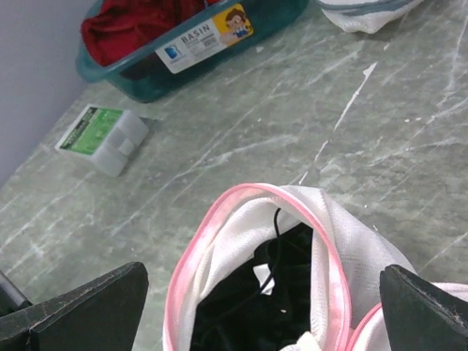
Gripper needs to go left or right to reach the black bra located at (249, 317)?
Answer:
It's left for the black bra located at (249, 317).
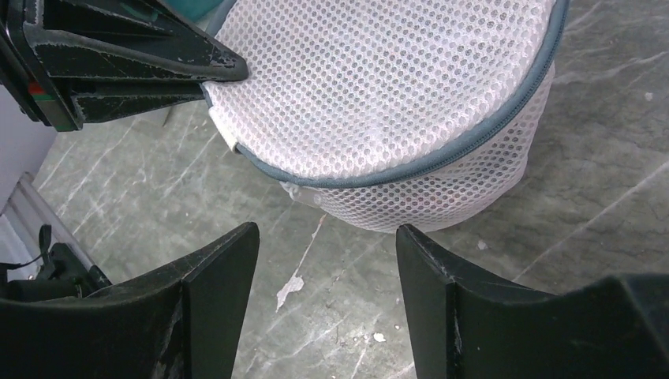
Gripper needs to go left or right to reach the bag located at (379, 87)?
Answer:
It's right for the bag located at (379, 87).
